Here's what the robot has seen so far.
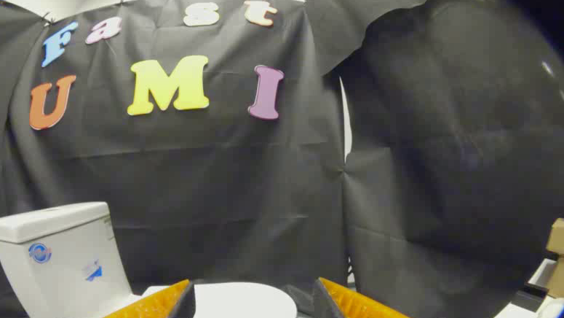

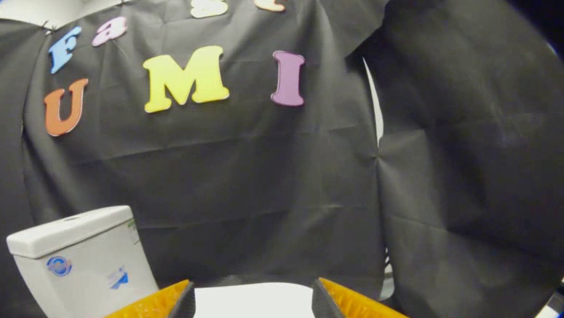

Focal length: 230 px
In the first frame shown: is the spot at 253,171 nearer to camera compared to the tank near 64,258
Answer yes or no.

No.

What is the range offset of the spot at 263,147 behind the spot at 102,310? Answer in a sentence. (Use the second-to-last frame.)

The spot at 263,147 is farther by 79.3 centimetres.

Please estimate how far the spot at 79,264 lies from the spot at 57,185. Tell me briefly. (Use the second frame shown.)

approx 85.3 centimetres

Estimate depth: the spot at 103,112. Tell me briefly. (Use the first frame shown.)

Somewhere near 85.0 centimetres.

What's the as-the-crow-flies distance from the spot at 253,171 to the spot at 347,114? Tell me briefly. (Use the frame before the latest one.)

About 54.0 centimetres.

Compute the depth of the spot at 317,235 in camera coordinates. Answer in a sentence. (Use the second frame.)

I'd estimate 105.5 centimetres.

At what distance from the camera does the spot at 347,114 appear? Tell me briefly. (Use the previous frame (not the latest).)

Depth: 103.9 centimetres.

